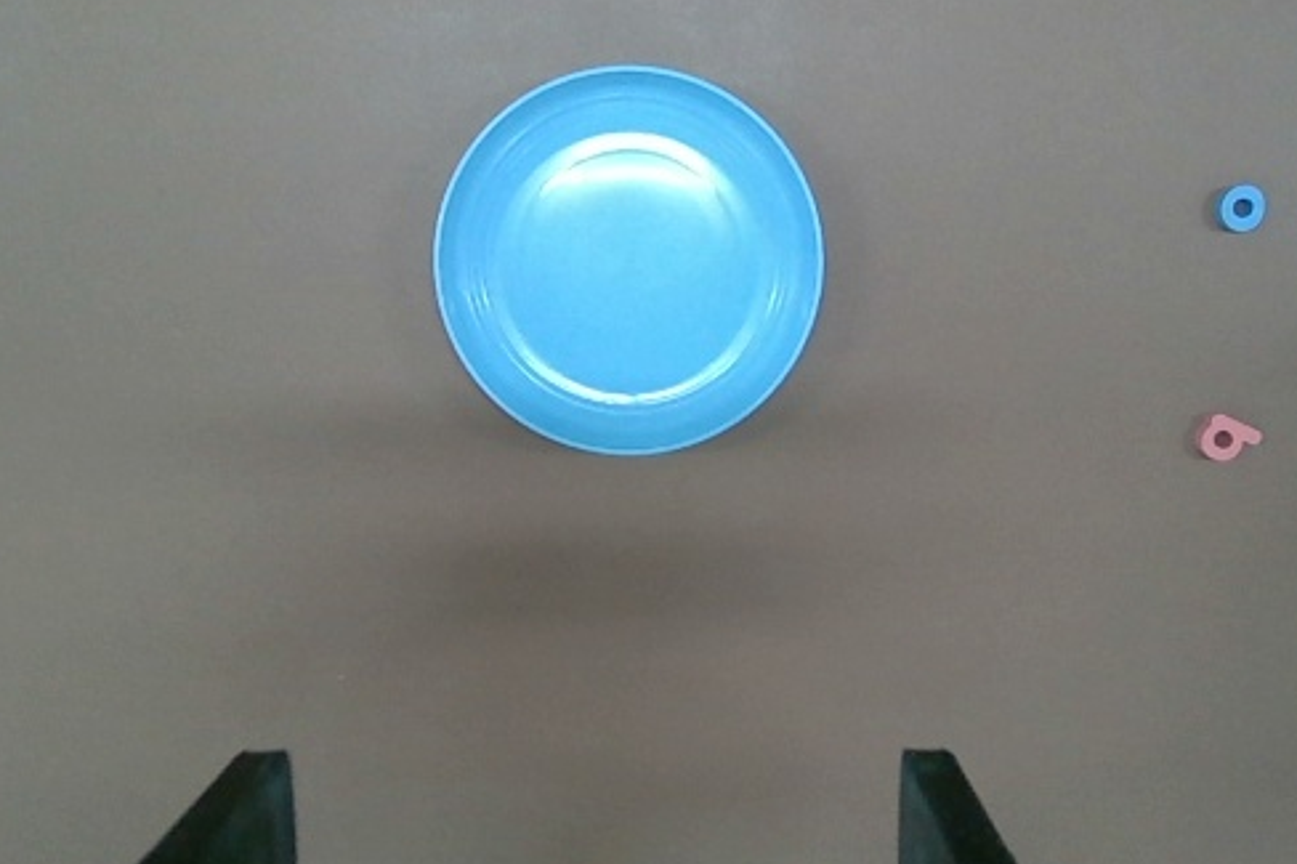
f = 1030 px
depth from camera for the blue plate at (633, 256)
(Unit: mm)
544
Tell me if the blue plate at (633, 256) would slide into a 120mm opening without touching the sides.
No.
